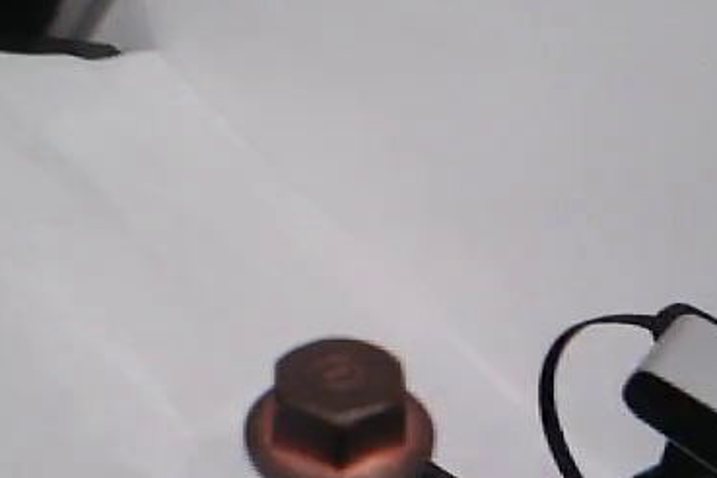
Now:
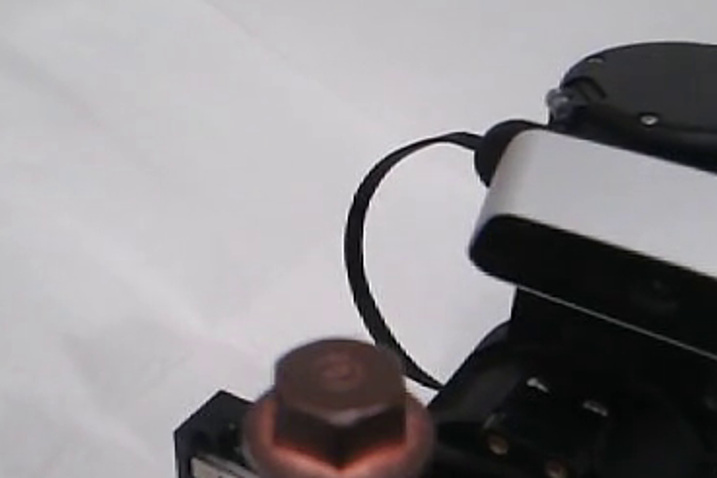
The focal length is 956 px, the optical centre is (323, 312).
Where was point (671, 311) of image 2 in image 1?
moved
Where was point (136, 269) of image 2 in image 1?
[125, 359]
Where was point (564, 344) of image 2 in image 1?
moved
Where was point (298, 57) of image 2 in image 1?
[309, 187]
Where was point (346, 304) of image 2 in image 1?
hidden
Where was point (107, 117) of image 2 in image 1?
[123, 216]
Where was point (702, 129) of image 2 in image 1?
moved
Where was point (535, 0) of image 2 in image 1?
[533, 171]
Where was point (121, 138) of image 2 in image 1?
[132, 237]
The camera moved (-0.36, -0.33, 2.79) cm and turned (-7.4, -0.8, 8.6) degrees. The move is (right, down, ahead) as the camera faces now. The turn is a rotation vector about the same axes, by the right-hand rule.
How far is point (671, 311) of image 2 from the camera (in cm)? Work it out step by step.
Match in image 1: it moved, so can't triangulate
Estimated depth ≈ 17.0 cm
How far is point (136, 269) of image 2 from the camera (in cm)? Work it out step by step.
Match in image 1: (125, 359)
Lens distortion: small
Corrected for the turn = (125, 359) rotated by (7.4, 0.8, -8.6) degrees = (139, 264)
Shift in y = 264 − 269 = -5 px, too small to triangulate
Estimated depth ≈ 45.1 cm
